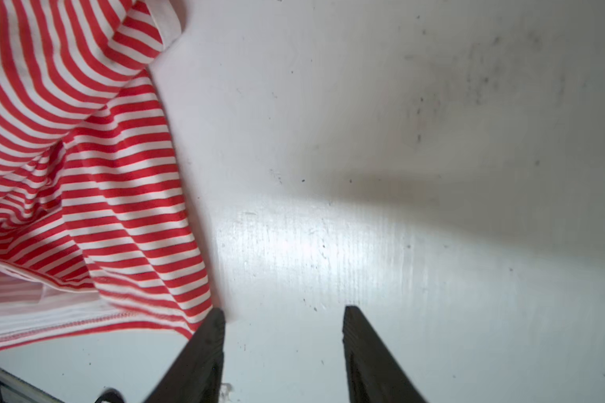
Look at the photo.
* **remaining stroke from the gripper tips to the striped cloth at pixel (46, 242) (cm):** 9.7
* **the striped cloth left/right of gripper:** left
